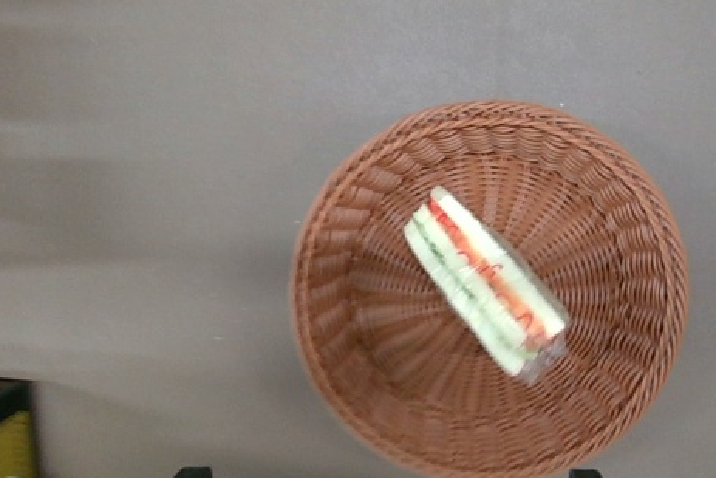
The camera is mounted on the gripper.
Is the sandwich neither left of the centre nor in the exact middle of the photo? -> yes
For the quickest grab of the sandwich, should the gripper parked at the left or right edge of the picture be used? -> right
